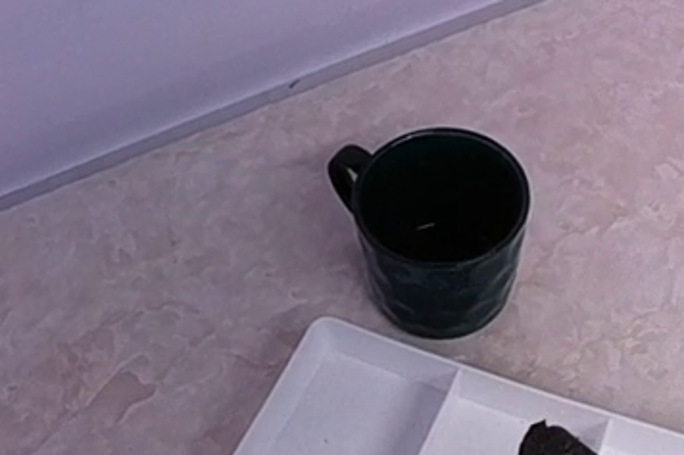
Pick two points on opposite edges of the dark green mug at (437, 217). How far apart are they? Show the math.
Physical size: about 11.3 cm
Edge pixels: (418, 130), (464, 334)
Size in pixels = sqrt((464 - 418)^2 + (334 - 130)^2) = 209 px
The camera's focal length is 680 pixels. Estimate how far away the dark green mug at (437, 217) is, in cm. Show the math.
Distance = focal length * physical size / size in pixels = 680 * 11.3 / 209 = 36.8 cm
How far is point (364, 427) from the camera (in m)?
0.332
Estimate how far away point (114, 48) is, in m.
0.505
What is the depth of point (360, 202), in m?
0.336
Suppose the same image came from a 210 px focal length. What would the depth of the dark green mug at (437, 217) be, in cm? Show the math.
Distance = focal length * physical size / size in pixels = 210 * 11.3 / 209 = 11.4 cm
